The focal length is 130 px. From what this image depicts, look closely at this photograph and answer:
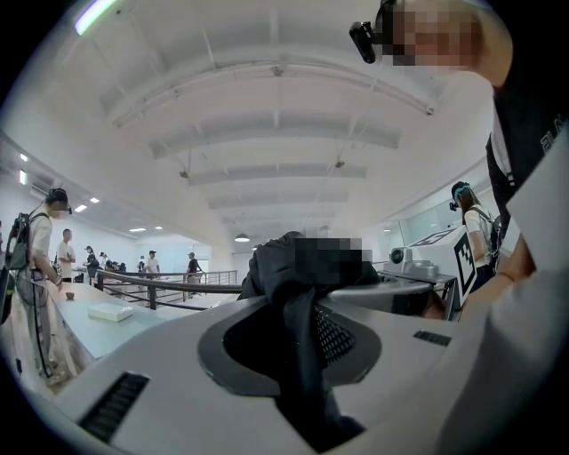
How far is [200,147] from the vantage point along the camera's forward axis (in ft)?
7.564

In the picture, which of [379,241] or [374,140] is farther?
[379,241]

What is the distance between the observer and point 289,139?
250.5cm

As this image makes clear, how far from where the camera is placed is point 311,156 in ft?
10.346

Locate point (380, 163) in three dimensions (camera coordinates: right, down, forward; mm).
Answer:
(2686, -1797, 3102)

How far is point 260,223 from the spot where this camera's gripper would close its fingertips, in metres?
6.036

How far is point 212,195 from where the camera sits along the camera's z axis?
4.365m

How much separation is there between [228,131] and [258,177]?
62.09 inches

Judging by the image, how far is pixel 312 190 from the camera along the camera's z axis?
4.555 metres

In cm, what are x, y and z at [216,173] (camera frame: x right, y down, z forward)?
(-192.3, -153.2, 341.9)

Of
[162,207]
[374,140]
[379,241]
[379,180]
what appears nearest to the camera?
[374,140]

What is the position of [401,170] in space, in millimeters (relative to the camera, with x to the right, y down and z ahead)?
(2831, -1397, 2498)

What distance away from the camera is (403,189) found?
8.502 feet

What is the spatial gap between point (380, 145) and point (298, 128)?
6.337ft

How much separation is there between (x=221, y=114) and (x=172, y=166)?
6.371ft

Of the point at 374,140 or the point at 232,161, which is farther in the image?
the point at 232,161

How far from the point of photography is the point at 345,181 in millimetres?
4082

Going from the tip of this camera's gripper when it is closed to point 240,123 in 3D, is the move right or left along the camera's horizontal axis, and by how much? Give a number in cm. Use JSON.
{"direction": "left", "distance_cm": 83.5}

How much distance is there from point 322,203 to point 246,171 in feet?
9.916

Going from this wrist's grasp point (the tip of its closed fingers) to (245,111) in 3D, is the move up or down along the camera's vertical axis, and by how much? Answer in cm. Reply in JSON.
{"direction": "up", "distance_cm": 208.9}

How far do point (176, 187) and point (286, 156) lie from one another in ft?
10.469

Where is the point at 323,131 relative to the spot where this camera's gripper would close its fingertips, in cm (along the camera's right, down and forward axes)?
(78.4, -203.8, 223.9)

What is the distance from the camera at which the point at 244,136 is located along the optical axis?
228.3 centimetres

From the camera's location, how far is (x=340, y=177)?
3.827 m

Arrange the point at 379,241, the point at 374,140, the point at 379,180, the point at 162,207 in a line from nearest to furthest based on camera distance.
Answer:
the point at 374,140
the point at 162,207
the point at 379,180
the point at 379,241

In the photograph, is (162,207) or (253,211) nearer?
(162,207)

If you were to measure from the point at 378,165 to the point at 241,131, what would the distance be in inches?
144.15
